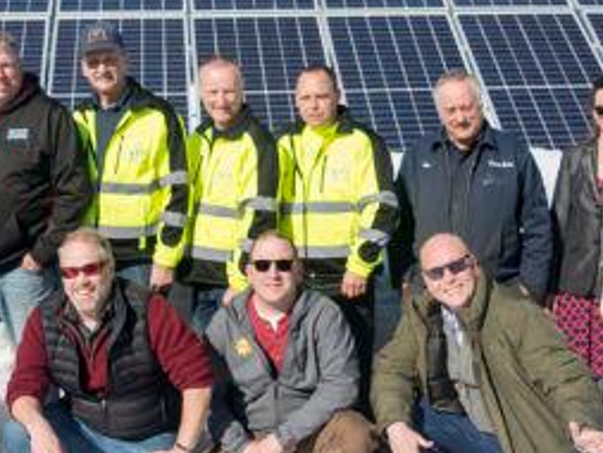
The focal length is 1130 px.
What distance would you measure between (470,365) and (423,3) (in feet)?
29.1

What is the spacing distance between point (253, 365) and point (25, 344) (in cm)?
104

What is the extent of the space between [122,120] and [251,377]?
4.59 ft

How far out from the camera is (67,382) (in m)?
5.12

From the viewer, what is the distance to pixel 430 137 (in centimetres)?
554

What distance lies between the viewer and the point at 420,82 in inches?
471

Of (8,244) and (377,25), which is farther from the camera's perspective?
(377,25)

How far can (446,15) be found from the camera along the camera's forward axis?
13.2 meters

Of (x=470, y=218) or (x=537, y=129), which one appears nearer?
(x=470, y=218)

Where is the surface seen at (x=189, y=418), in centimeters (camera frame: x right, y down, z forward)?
(-49, 84, 504)

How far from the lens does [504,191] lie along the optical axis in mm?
5320

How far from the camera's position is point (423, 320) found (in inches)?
204

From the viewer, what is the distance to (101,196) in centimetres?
556

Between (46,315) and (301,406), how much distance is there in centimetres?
123

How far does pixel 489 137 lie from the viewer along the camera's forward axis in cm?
540

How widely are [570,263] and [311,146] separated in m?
1.39

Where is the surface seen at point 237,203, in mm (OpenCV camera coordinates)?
(-314, -113, 5509)

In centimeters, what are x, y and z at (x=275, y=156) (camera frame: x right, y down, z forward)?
(-13, -34, 541)

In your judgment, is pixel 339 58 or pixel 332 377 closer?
pixel 332 377

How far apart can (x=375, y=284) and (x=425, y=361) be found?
909mm

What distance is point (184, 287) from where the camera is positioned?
225 inches
